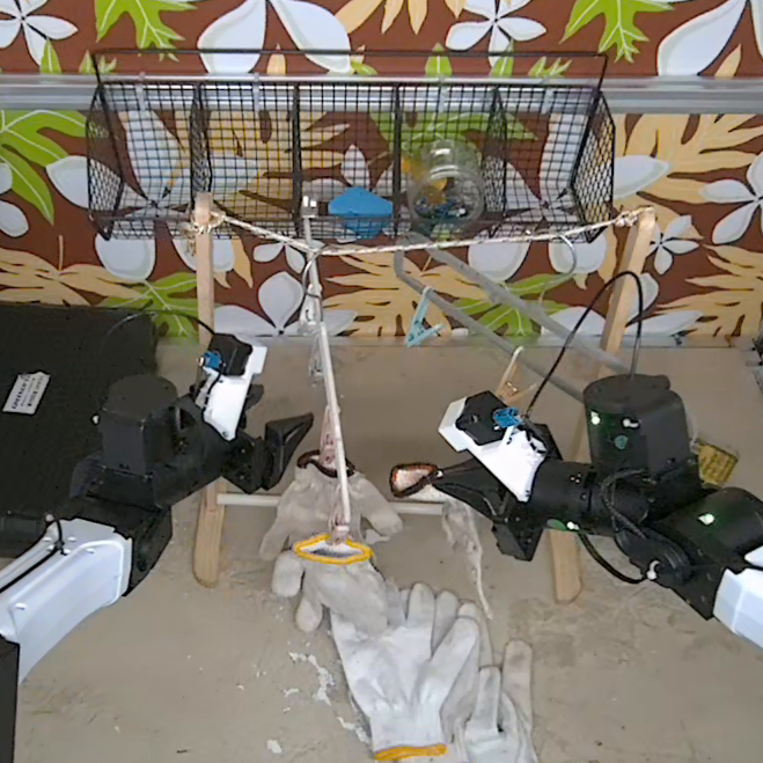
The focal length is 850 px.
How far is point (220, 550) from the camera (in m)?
1.01
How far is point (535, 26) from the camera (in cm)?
90.8
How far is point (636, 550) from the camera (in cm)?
58.6
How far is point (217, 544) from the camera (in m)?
1.01
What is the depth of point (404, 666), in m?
0.91
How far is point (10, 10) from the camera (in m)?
0.90
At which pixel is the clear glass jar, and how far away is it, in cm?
(449, 195), 99.5 cm
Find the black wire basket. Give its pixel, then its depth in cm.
(303, 142), 99.3 cm
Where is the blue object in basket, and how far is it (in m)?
(357, 210), 0.959 m
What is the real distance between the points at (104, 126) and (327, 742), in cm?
71.8
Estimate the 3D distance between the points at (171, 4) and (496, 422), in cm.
58.6
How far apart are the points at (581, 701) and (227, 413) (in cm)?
49.4
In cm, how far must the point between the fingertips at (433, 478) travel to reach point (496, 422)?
13.7
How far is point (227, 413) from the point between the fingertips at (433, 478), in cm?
19.6
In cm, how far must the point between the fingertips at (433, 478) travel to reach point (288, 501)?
20.1
